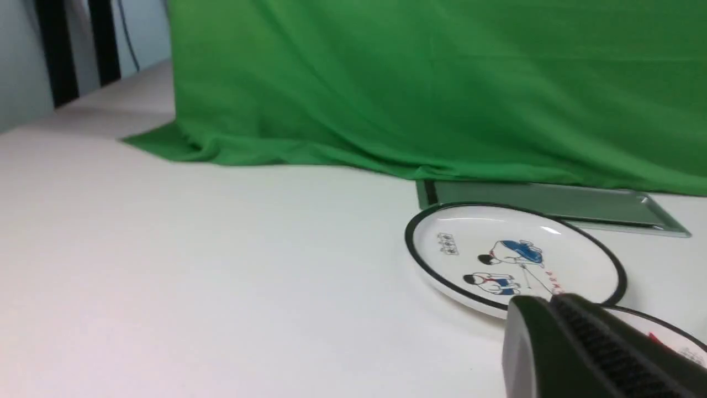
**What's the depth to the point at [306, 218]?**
0.534m

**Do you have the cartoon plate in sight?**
yes

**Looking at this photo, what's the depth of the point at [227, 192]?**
0.578m

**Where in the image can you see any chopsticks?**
I don't see any chopsticks in this image.

